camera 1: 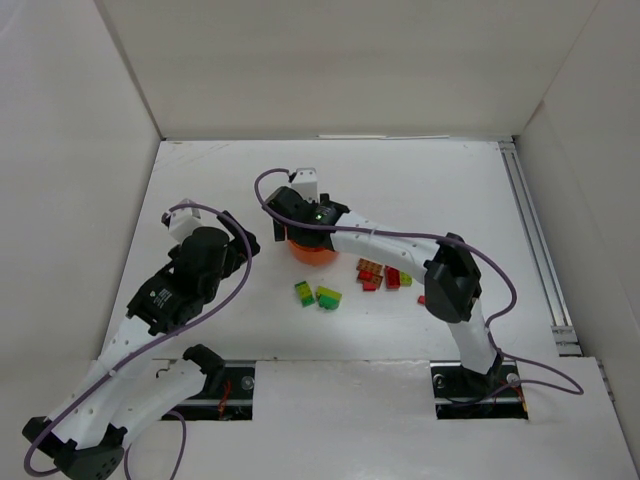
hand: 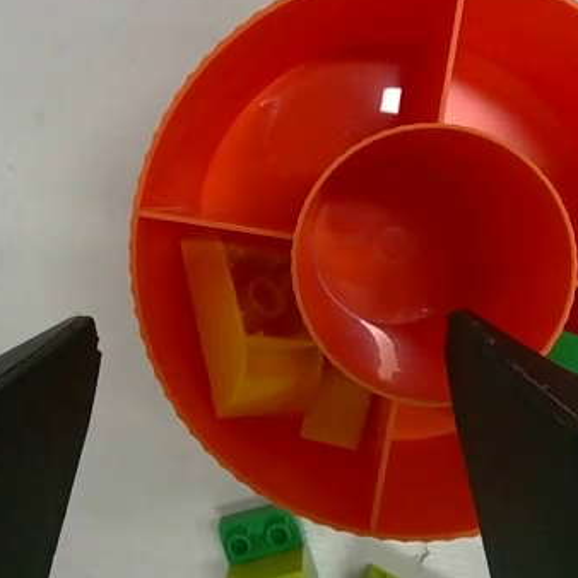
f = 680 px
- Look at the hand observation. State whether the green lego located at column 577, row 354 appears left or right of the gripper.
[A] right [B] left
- [A] right
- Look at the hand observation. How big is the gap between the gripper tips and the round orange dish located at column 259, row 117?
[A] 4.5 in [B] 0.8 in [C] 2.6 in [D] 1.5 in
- [A] 4.5 in
